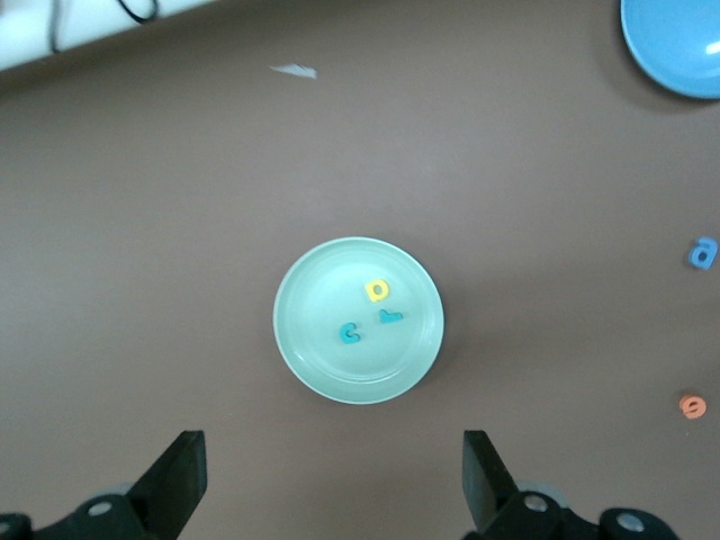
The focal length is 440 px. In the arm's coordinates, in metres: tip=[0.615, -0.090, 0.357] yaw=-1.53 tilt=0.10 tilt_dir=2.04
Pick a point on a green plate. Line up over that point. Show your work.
Green plate: at (358, 323)
Going straight down, the gripper lands at: (382, 288)
Error right in the image ≈ -0.030 m
Error up in the image ≈ -0.043 m
Image right, in the arm's axes = (cos(yaw), sin(yaw)) = (cos(-1.53), sin(-1.53)) = (0.041, -0.999)
Image up, in the arm's axes = (-sin(yaw), cos(yaw)) = (0.999, 0.041)
Move = error right × image right + error up × image up = -0.030 × (0.041, -0.999) + (-0.043) × (0.999, 0.041) = (-0.044, 0.028) m
Target = tip + move = (0.615, -0.090) + (-0.044, 0.028) = (0.571, -0.062) m
Length of the move = √((-0.044)² + 0.028²) = 0.052 m
Lined up to begin with (within 0.02 m)? 0.052 ≥ 0.02, so no
